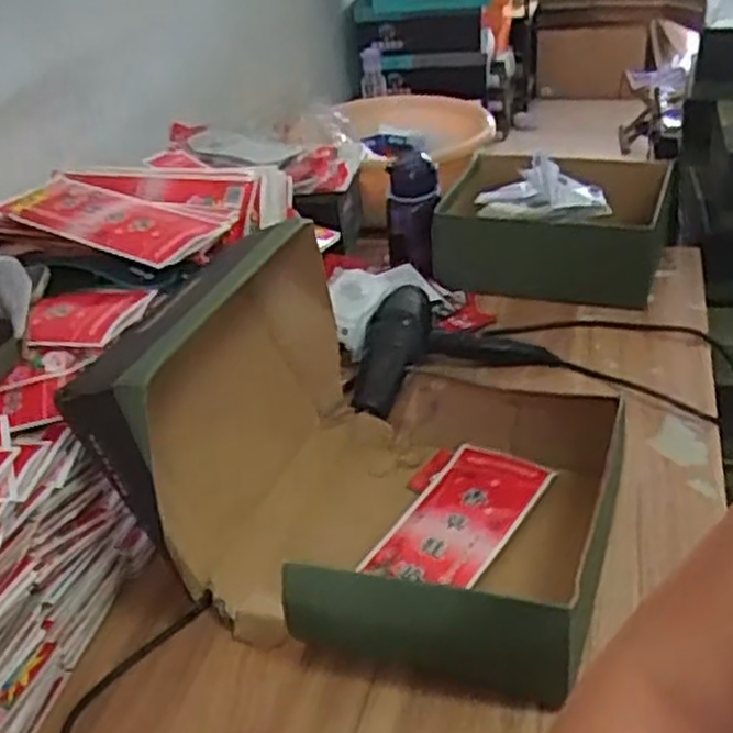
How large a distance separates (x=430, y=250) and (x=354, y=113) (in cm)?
51.0

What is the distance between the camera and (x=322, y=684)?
0.78 m

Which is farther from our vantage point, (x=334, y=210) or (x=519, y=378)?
(x=334, y=210)

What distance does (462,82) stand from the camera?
2.54 m

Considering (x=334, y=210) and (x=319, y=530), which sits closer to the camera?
(x=319, y=530)

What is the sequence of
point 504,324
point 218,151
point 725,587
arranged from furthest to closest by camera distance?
point 218,151
point 504,324
point 725,587

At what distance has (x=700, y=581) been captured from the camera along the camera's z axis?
0.35 metres

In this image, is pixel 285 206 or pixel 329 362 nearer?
pixel 329 362

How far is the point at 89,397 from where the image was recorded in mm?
718

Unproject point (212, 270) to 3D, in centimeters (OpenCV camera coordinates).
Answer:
(-16.1, -10.0, 90.0)

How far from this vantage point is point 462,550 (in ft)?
2.87

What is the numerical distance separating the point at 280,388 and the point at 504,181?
62.4 centimetres

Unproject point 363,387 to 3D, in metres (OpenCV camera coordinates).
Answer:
(-0.004, 0.027, 1.086)

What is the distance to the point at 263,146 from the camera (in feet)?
4.99

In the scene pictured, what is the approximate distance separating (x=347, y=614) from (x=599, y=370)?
0.54 m

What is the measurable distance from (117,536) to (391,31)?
1.92 metres

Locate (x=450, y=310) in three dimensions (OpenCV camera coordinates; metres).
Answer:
(0.126, -0.085, 1.301)

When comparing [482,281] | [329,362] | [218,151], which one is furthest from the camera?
[218,151]

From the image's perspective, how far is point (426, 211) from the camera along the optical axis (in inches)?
53.53

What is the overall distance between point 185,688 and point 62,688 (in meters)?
0.11

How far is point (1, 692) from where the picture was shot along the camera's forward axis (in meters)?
0.71

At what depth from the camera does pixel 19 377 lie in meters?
0.84

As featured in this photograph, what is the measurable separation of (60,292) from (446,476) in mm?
481
